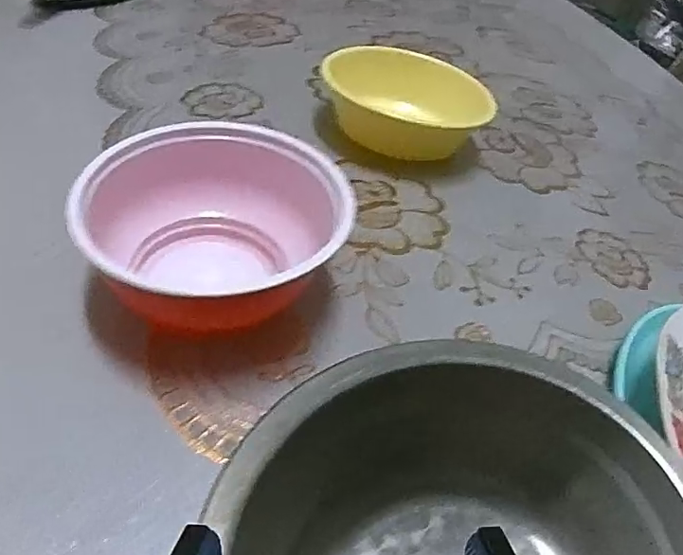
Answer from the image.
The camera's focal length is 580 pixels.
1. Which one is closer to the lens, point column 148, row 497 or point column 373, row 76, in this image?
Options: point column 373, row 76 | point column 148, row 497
point column 148, row 497
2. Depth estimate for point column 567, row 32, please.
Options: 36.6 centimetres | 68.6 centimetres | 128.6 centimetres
68.6 centimetres
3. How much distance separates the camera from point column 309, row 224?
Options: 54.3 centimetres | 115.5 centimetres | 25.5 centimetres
25.5 centimetres
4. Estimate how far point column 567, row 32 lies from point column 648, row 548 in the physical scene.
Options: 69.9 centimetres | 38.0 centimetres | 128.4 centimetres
69.9 centimetres
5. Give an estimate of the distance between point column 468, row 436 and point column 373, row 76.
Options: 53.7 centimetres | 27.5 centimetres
27.5 centimetres
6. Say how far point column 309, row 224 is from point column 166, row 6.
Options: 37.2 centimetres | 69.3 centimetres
37.2 centimetres
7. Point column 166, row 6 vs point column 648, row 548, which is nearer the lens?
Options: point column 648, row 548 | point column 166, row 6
point column 648, row 548
